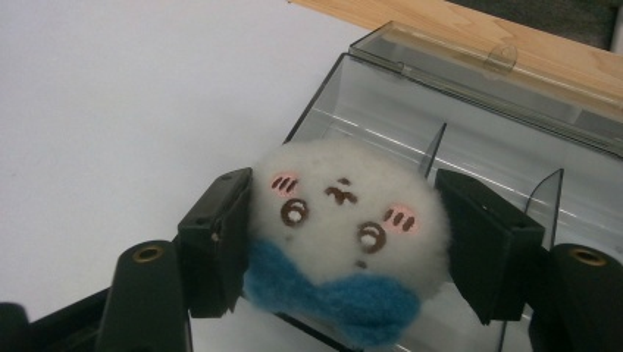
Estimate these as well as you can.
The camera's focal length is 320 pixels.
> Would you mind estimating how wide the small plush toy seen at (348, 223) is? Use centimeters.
About 4.7 cm.
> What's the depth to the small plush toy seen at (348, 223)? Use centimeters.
The camera is 7.1 cm from the small plush toy seen at (348, 223).
